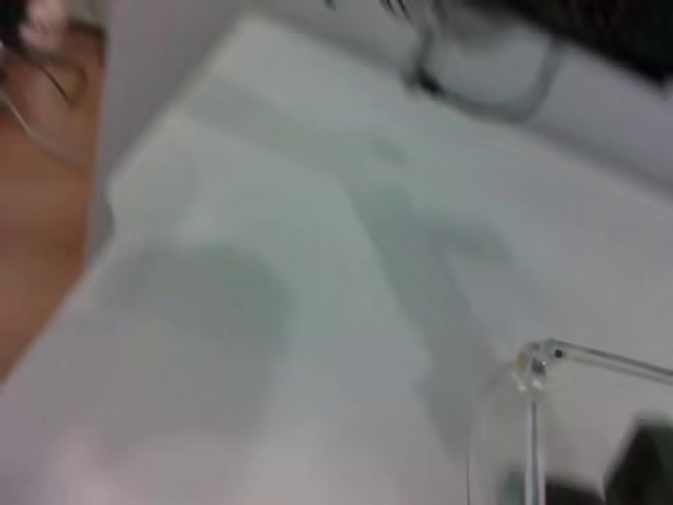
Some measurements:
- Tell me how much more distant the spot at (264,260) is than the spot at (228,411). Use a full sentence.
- The difference in camera distance, the spot at (264,260) minus the spot at (228,411), is 101 mm.
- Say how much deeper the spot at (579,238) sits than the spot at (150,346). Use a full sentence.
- The difference in camera distance, the spot at (579,238) minus the spot at (150,346), is 273 mm.
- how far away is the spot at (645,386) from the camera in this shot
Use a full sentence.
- Relative to the camera, the spot at (645,386) sits at a depth of 492 mm.
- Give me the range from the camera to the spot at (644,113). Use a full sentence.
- Measured from the camera, the spot at (644,113) is 746 mm away.
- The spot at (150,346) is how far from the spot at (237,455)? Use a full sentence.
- A string stretched from the spot at (237,455) to the spot at (150,346) would measure 78 mm.
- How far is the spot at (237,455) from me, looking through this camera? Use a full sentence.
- The spot at (237,455) is at a depth of 321 mm.
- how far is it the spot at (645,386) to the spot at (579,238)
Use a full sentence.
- The distance from the spot at (645,386) to the spot at (579,238) is 175 mm.
